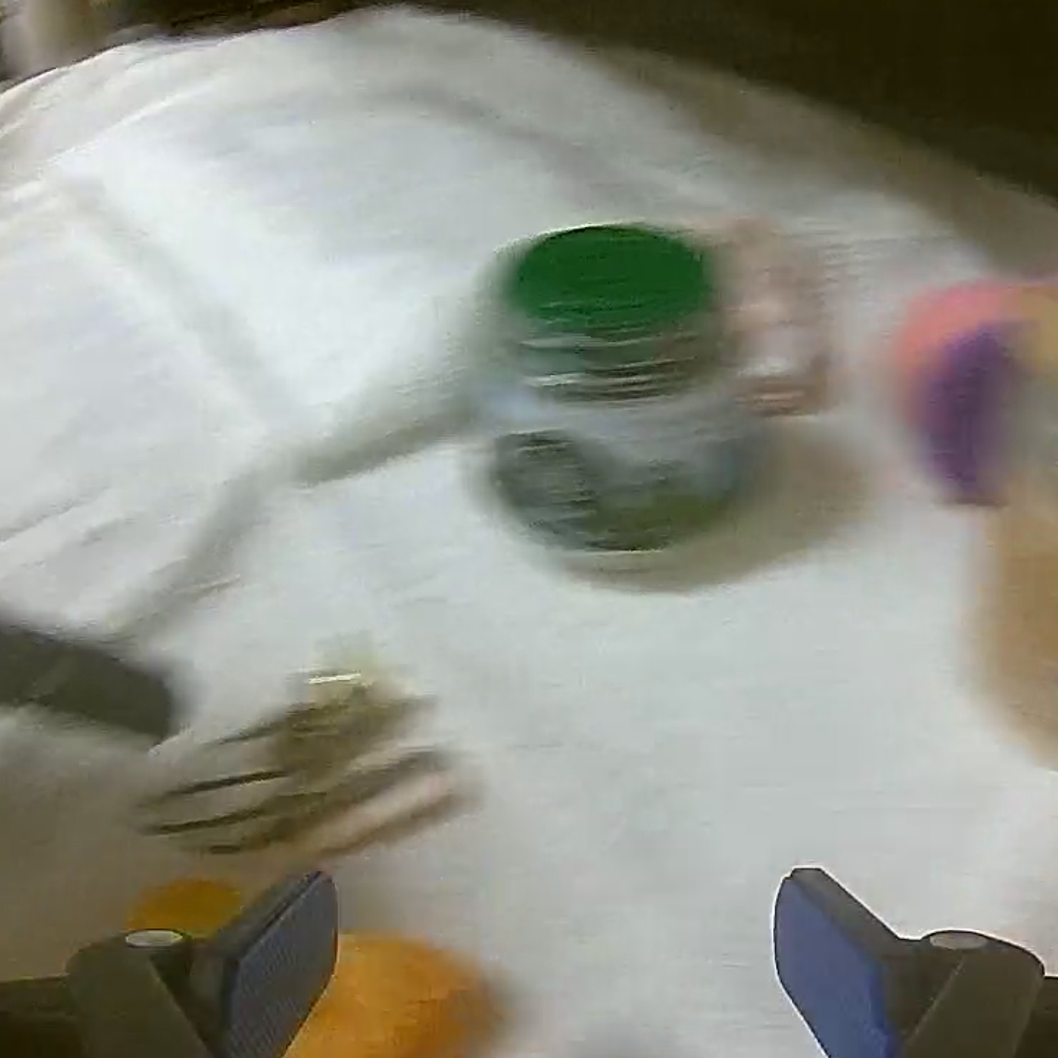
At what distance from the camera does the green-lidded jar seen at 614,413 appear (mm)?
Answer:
270
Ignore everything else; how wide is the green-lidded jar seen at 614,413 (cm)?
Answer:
7.0
